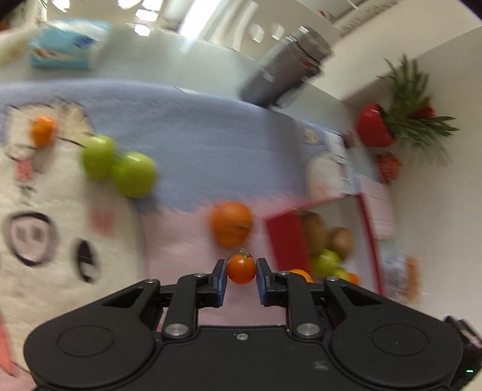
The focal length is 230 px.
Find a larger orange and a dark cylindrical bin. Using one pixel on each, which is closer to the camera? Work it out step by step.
Larger orange: at (231, 223), depth ≈ 25.6 cm
Dark cylindrical bin: at (286, 65), depth ≈ 30.5 cm
Comparison: 25.6 < 30.5
Closer to the camera: larger orange
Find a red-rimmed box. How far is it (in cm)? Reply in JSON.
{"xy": [282, 238], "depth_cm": 30.2}
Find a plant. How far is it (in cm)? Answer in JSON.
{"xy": [412, 108], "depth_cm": 46.7}
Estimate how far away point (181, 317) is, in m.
0.066
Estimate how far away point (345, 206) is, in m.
0.437
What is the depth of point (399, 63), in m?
0.447
